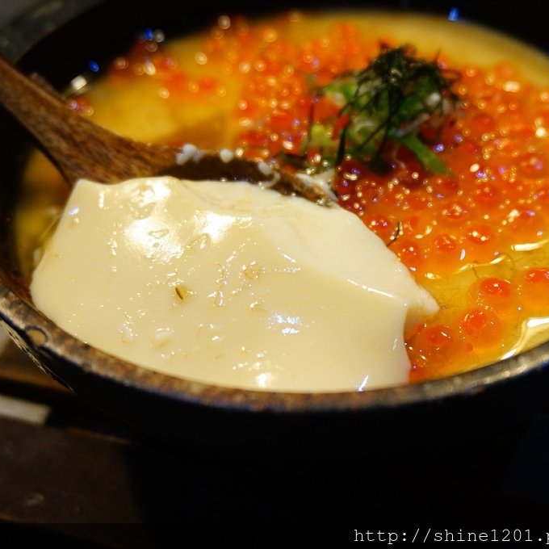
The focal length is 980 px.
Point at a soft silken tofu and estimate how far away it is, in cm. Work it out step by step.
Position in the image: (229, 286)
Edges: (44, 249), (431, 312)
Size in pixels = sqrt((431 - 44)^2 + (312 - 249)^2) = 392 px
True size ≈ 6.5 cm
Depth = focal length * true size / size in pixels = 980 * 6.5 / 392 = 16.2 cm
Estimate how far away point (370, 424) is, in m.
0.138
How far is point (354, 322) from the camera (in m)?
0.157
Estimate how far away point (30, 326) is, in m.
0.146
